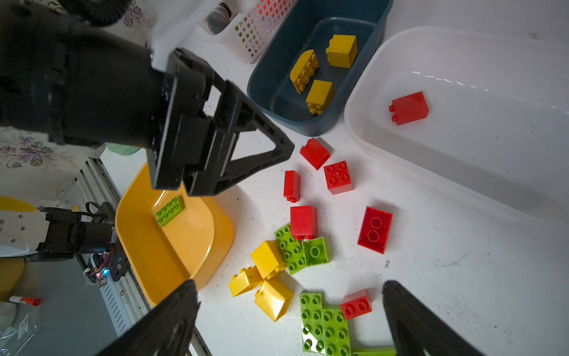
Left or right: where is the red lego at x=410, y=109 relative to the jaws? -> Right, I think.
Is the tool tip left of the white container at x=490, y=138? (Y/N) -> Y
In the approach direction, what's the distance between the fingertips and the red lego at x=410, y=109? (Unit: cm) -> The red lego at x=410, y=109 is 23.1 centimeters ahead.
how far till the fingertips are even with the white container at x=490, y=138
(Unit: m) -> The white container at x=490, y=138 is 0.179 meters ahead.
